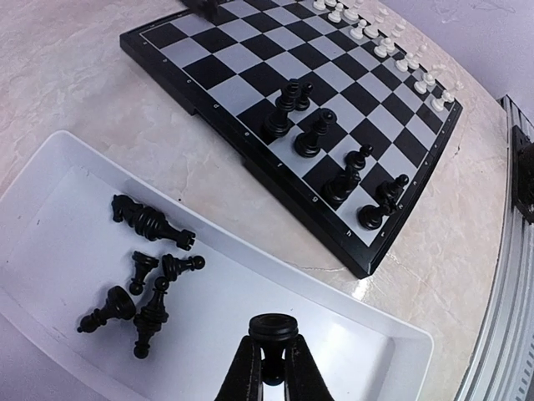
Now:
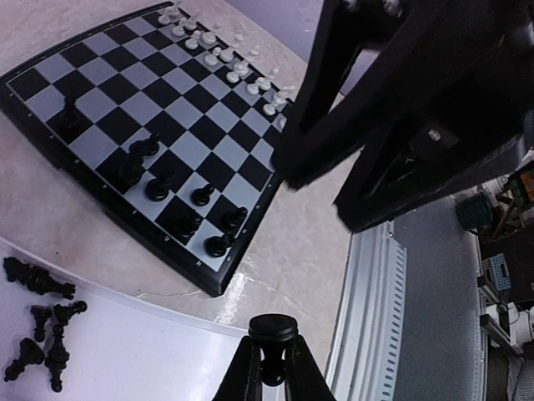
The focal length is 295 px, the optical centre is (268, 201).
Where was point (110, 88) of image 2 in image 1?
[254, 45]
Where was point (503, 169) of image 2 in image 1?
moved
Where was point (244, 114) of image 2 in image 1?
[396, 88]
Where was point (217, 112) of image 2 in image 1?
[368, 81]
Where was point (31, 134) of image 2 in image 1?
[165, 77]
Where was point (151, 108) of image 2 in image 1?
[299, 67]
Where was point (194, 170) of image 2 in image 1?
[348, 133]
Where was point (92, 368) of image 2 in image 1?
[192, 339]
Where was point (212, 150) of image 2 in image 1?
[366, 116]
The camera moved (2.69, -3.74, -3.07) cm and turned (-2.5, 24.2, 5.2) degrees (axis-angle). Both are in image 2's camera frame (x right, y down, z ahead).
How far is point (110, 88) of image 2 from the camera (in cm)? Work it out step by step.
Match in image 1: (254, 45)
Lens distortion: too large to triangulate
Depth ≈ 23.6 cm
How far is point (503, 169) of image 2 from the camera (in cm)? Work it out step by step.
Match in image 1: it moved, so can't triangulate
Depth ≈ 7.9 cm
